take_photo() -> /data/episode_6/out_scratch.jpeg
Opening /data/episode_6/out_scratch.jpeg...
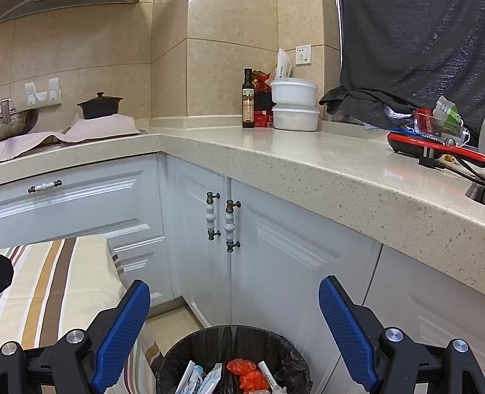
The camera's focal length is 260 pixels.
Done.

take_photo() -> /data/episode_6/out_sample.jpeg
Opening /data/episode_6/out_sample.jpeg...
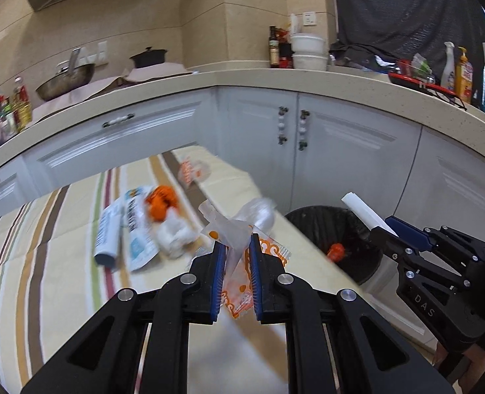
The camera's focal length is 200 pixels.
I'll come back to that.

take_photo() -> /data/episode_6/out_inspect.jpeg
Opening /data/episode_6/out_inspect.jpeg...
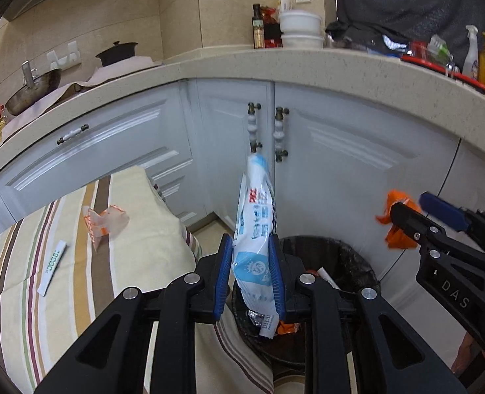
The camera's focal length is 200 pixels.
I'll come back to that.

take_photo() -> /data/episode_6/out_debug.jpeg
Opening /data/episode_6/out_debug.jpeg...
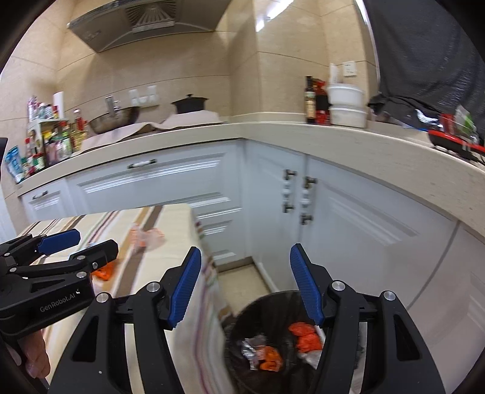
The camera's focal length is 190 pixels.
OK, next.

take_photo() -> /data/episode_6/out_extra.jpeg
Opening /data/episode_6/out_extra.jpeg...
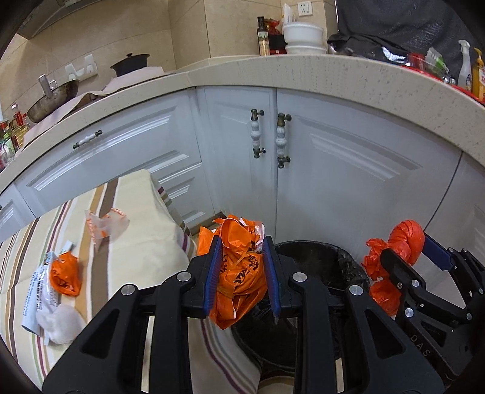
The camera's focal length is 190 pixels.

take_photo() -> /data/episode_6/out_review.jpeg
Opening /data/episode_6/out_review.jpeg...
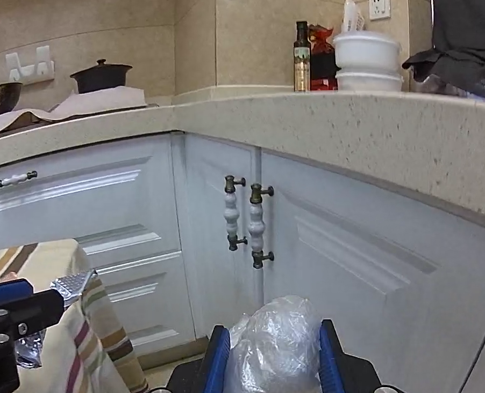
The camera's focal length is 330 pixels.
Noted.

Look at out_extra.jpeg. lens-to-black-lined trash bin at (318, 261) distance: 0.376 m.
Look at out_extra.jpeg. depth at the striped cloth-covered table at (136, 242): 0.195 m.
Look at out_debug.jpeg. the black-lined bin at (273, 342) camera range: 0.355 m.
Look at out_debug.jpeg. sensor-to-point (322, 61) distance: 0.749 m.
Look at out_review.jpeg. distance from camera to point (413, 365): 0.225 m.
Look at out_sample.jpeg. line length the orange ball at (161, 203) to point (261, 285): 0.202 m.
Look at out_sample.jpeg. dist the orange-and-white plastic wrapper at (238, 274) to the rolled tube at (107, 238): 0.175 m.
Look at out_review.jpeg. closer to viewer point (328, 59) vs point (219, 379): Point (219, 379).
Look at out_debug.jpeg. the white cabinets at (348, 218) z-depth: 0.310 m.
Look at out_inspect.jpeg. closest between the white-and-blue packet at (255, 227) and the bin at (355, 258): The white-and-blue packet.
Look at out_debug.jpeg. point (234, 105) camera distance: 1.106 m.
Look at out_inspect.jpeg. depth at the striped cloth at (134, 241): 0.211 m.
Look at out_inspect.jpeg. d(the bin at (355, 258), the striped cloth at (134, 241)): 0.379 m.
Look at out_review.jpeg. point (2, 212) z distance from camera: 0.638 m.
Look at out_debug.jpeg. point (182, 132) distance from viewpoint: 0.624 m.
